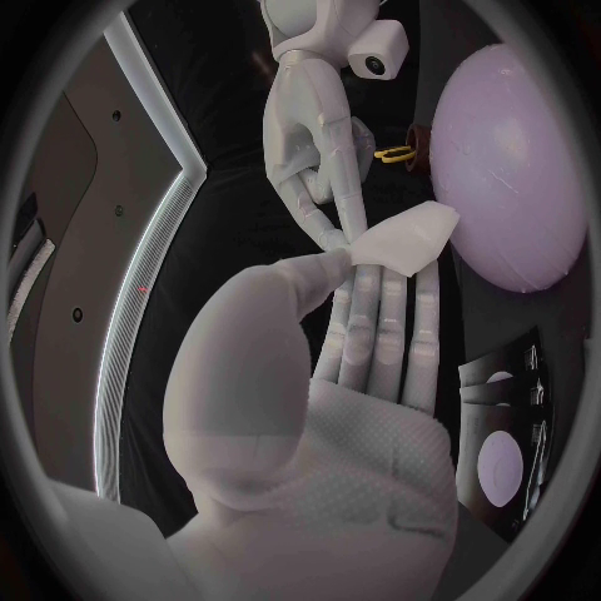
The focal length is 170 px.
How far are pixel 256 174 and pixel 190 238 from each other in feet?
1.891

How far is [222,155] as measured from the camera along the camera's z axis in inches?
46.82

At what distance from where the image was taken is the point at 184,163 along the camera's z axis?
3.373 feet

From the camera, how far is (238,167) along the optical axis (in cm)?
114.0

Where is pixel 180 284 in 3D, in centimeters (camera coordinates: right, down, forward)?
(-74.9, -8.3, 88.3)

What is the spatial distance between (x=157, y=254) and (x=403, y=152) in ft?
4.871

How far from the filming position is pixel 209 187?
1.183 meters

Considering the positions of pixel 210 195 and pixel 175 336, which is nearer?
pixel 175 336

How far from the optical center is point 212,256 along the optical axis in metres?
0.870

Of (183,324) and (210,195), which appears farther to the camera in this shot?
(210,195)

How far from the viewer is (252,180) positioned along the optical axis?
3.285ft

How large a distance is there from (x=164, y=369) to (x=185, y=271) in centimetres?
49.3

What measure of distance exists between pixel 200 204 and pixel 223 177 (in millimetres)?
259

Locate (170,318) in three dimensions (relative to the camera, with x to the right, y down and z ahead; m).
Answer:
(-0.777, 0.080, 0.820)

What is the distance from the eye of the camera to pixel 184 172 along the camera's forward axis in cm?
105.4

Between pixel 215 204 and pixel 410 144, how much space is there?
1.195 m

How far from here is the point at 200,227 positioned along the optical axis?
1012 mm

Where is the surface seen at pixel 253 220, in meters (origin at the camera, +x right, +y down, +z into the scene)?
(-0.265, -0.348, 0.853)

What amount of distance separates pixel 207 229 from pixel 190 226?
0.244 meters

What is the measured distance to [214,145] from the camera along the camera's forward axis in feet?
3.628
